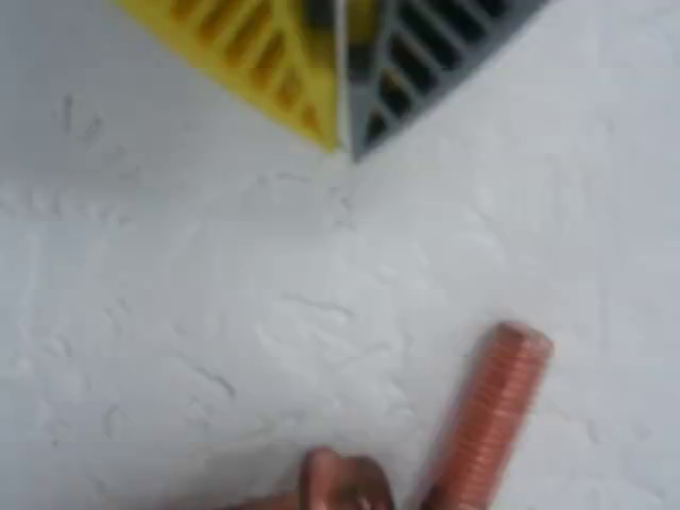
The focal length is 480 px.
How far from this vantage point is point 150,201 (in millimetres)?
130

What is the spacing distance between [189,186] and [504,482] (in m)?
0.120

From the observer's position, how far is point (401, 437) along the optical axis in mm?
137

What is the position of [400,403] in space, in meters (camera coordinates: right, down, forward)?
(0.020, 0.044, 0.138)

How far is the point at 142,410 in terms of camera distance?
0.132 metres

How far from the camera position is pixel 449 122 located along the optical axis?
136 mm

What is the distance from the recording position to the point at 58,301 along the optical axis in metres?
0.129

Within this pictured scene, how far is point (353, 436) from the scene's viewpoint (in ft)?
0.446

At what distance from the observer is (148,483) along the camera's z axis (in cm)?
12.8

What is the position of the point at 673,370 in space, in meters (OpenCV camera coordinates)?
(0.103, 0.036, 0.144)

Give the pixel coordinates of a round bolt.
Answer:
(483, 414)

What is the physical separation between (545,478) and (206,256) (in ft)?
0.374

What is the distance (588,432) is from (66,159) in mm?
165

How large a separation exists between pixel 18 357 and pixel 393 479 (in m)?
0.105

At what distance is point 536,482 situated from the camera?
0.137 meters
